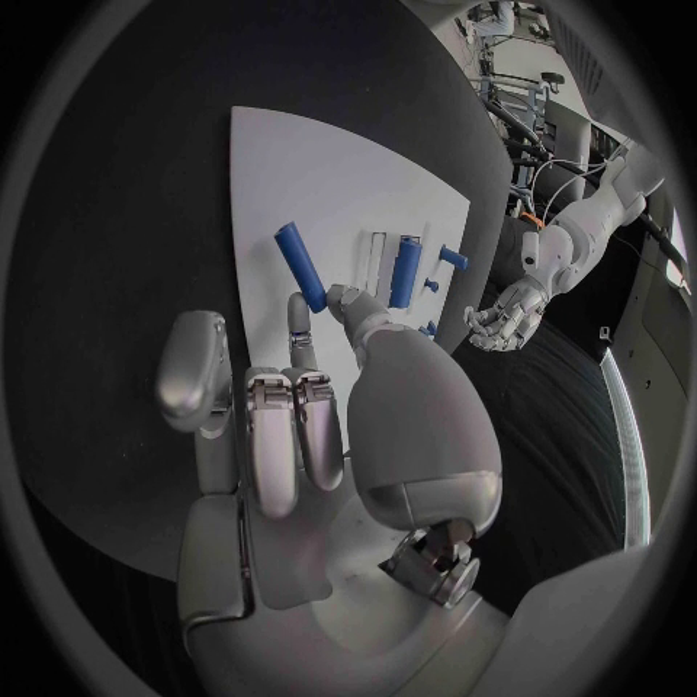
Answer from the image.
Query: Give the 3D distance separating point 283,308 and point 234,304. Tell me briefly.
Result: Roughly 0.040 m in a straight line.
Query: Tell me the distance between the camera and point 336,138. Tell me briefly.
Result: Close to 0.118 m.
Query: In terms of distance from the camera, does point 388,217 exceed point 318,180?
Result: yep
Query: How far from point 417,150 is point 388,217? Tell me briefly.
Result: About 0.082 m, straight-line.
Query: quick q: point 447,215 under 0.55 m from the cam?
Result: yep
Query: ok so point 234,304 and point 417,150, which one is further away from the camera in this shot
Tell me briefly.
Result: The farther one is point 417,150.
